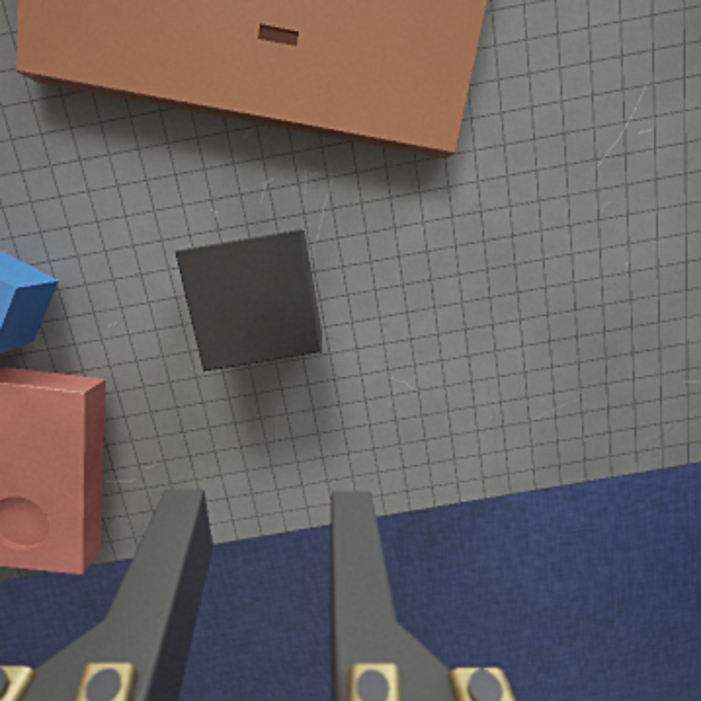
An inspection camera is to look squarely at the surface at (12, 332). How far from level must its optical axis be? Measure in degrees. About 0 deg
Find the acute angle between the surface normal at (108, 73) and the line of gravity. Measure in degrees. About 0 deg
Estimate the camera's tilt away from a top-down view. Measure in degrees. About 13 deg
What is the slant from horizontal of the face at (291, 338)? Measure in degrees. About 0 deg
